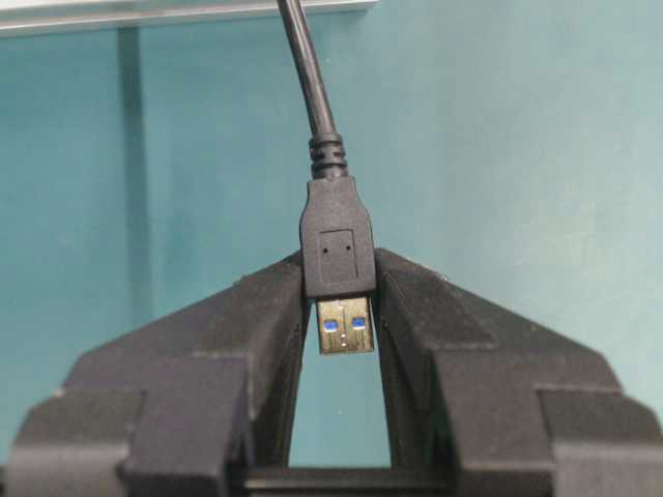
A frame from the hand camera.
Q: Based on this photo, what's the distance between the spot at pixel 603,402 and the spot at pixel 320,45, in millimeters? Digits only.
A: 178
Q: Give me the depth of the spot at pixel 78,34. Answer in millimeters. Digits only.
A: 210
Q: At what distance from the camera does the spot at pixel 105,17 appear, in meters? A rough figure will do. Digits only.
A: 0.20
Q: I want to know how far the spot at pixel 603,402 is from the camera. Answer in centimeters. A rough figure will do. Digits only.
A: 7
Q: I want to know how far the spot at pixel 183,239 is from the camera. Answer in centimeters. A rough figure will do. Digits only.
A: 22
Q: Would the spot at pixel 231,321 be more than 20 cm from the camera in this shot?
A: No.
